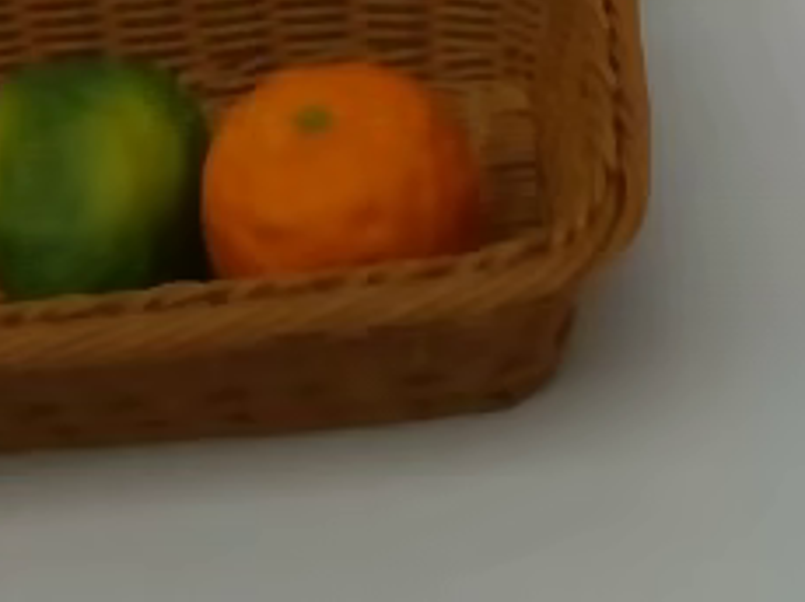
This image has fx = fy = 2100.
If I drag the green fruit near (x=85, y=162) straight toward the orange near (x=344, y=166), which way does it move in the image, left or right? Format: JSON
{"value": "right"}

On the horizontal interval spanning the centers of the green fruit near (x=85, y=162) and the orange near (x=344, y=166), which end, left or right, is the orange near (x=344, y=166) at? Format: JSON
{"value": "right"}

